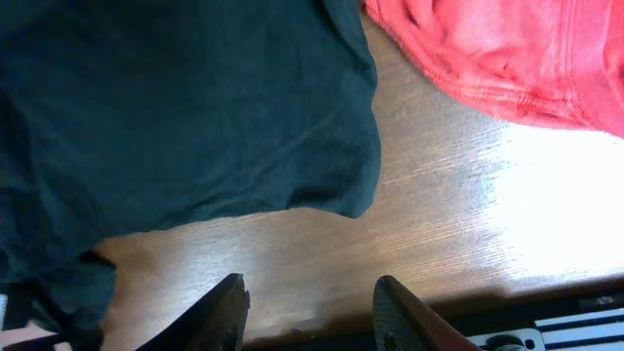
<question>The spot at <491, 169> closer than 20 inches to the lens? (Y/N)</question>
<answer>Y.</answer>
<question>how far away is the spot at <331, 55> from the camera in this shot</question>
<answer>Approximately 8.2 inches.</answer>
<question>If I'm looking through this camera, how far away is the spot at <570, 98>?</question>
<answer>Approximately 7.3 inches.</answer>
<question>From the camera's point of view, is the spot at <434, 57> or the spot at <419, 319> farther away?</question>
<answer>The spot at <434, 57>.</answer>
